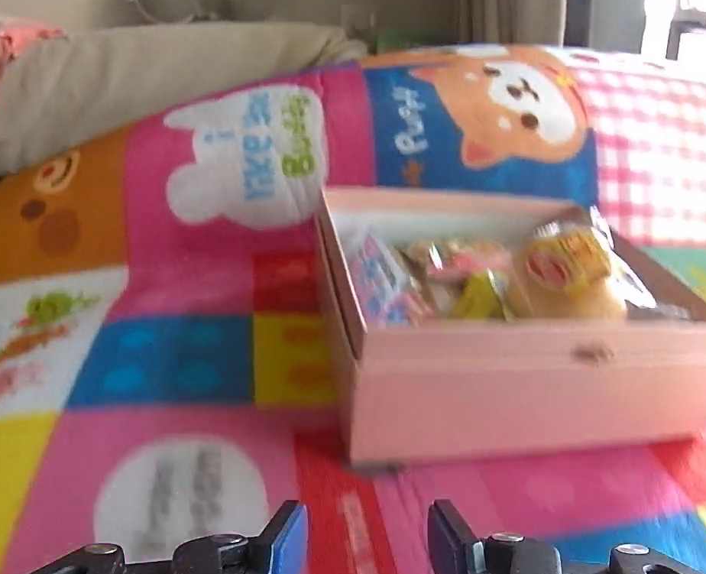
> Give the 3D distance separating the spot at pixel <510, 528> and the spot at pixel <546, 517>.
0.7 inches
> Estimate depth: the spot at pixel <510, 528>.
8.3 inches
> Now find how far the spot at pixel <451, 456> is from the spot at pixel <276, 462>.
3.1 inches
